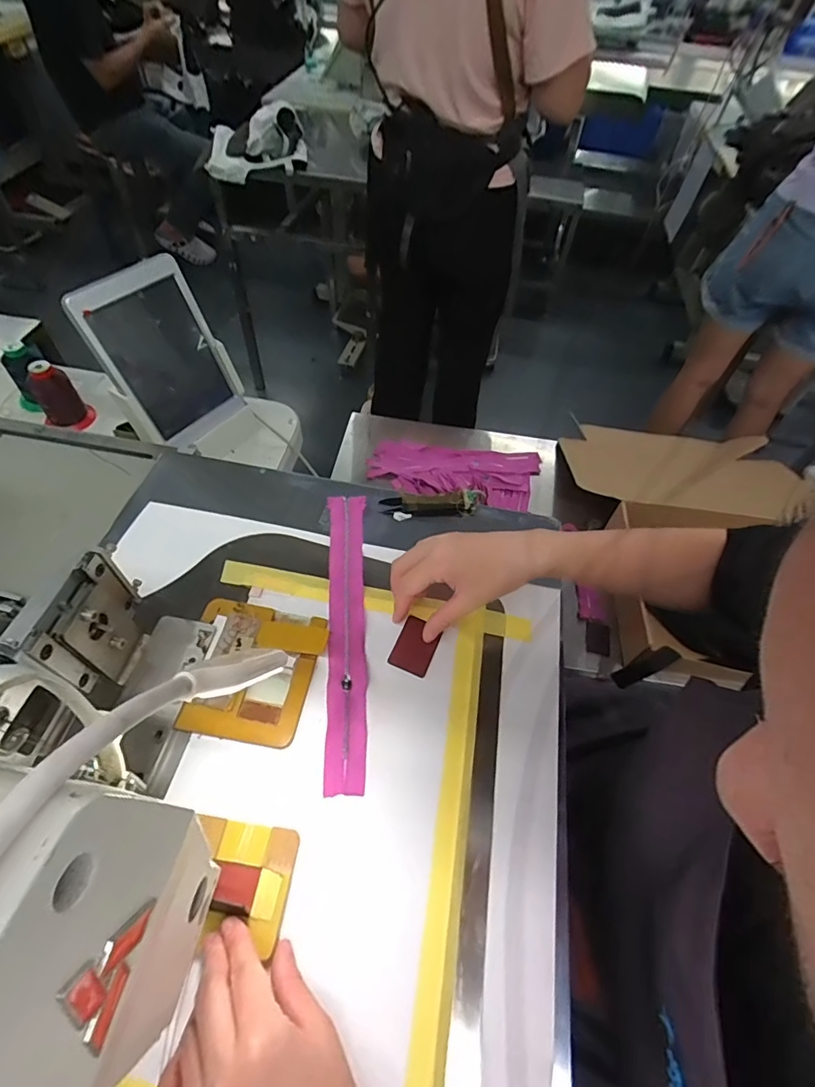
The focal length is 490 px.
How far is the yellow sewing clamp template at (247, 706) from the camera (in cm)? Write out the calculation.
Opposite edges: (271, 608), (237, 742)
Physical span ≈ 11.6 cm
Span in the image = sqrt((271 - 237)^2 + (742 - 608)^2) = 138 px
Distance from the camera = focal length * physical span / span in the image = 490 * 11.6 / 138 = 41.2 cm
